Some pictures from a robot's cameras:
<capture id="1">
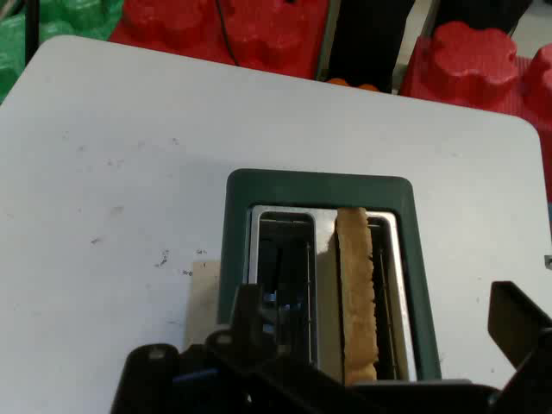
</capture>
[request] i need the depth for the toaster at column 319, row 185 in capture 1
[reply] 34.8 cm.
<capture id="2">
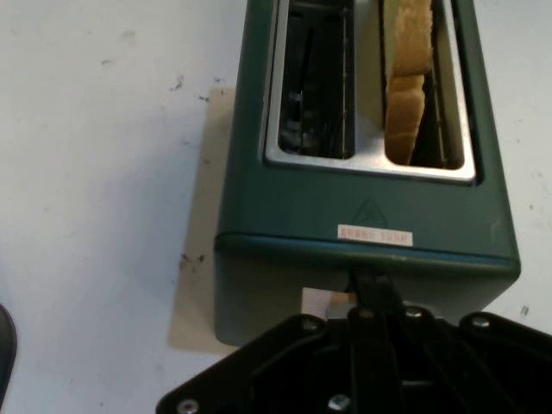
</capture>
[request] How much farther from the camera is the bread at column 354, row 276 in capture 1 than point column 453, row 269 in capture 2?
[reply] 4.5 cm.
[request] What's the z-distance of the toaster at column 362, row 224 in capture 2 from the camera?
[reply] 21.4 cm.
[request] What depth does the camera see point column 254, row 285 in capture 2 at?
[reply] 23.3 cm.
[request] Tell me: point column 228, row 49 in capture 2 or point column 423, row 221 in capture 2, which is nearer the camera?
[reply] Point column 423, row 221 in capture 2.
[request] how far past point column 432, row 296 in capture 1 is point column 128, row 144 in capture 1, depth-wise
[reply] 7.8 cm.
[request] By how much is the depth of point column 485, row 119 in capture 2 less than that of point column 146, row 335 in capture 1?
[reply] 19.8 cm.
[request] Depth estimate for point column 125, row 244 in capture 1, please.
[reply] 49.2 cm.
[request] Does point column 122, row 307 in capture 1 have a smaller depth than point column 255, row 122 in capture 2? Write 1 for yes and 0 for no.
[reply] 0
